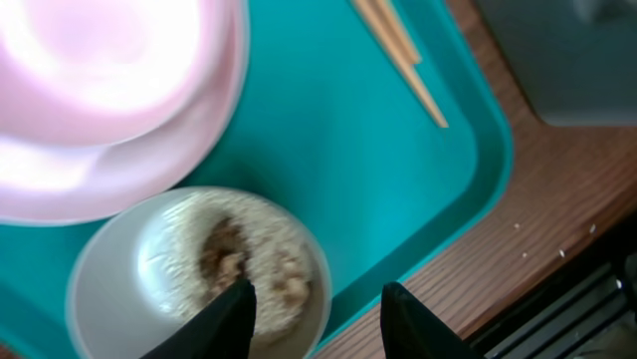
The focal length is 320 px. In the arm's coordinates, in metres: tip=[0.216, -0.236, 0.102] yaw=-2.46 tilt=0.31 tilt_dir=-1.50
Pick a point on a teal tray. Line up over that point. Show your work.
Teal tray: pixel (334, 146)
Going straight down, the gripper lands at: (286, 199)
Offset right in the picture ≈ 0.029 m
Offset up in the picture ≈ 0.033 m
Picture right, in the arm's axes = (cos(yaw), sin(yaw)) = (cos(-2.46), sin(-2.46)) = (-0.777, -0.630)
Picture up, in the arm's axes = (-sin(yaw), cos(yaw)) = (0.630, -0.777)
Move = offset right × picture right + offset up × picture up = 0.029 × (-0.777, -0.630) + 0.033 × (0.630, -0.777) = (-0.002, -0.044) m
Goal = tip + move = (0.216, -0.236) + (-0.002, -0.044) = (0.214, -0.280) m
Distance to move = √((-0.002)² + (-0.044)²) = 0.044 m
Lined up before the move (within 0.02 m)? 0.044 ≥ 0.02, so no
